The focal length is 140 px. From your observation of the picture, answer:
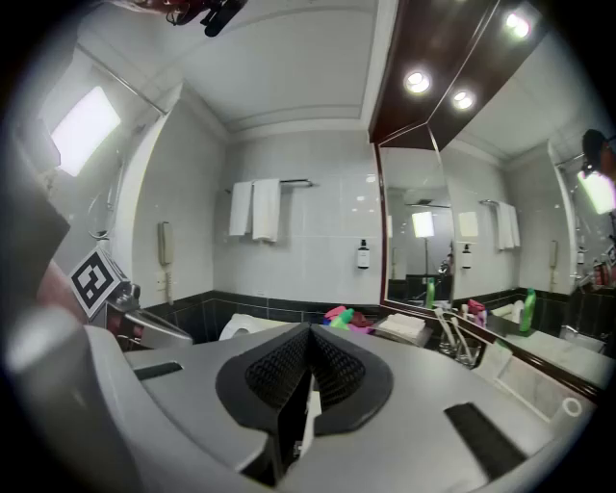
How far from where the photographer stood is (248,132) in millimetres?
938

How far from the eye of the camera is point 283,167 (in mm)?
909

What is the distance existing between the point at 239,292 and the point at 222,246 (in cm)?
34.4

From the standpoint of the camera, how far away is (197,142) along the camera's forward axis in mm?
703

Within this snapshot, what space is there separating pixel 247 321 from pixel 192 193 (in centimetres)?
85.1

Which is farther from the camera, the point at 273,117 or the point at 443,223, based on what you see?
the point at 273,117

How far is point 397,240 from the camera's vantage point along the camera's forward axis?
0.741m

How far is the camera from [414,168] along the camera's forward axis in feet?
2.206

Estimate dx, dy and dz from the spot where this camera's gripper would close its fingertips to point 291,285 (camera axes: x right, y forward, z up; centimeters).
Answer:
(-10.6, 75.8, -17.9)

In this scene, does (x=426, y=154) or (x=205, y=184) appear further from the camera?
(x=205, y=184)

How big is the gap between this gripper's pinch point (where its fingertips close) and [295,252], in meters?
0.768

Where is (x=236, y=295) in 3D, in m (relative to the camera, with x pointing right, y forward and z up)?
(-0.511, 0.922, -0.332)

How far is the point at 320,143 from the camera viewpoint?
878 millimetres

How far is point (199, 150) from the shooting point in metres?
0.737

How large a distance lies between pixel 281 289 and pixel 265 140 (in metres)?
1.108

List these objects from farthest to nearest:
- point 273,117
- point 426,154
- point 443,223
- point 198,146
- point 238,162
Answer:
point 238,162 → point 273,117 → point 198,146 → point 426,154 → point 443,223

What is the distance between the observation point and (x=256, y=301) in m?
0.896

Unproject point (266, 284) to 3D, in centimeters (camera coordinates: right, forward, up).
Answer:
(-27.8, 89.0, -23.7)

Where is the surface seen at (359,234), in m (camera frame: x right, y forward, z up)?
(0.290, 0.814, 0.076)

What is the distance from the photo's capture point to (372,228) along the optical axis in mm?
804

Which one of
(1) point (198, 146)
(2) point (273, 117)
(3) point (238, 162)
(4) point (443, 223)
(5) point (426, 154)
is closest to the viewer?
(4) point (443, 223)

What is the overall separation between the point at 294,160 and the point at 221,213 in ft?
2.124

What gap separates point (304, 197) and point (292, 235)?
248 millimetres

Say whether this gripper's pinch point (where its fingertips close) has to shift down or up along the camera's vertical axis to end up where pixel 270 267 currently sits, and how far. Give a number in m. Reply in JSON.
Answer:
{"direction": "down", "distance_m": 0.071}

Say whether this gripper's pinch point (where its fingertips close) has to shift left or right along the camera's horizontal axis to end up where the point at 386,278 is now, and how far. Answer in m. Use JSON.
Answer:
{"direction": "right", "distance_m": 0.439}

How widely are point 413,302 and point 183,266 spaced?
1.307 meters

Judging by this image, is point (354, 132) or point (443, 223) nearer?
point (443, 223)
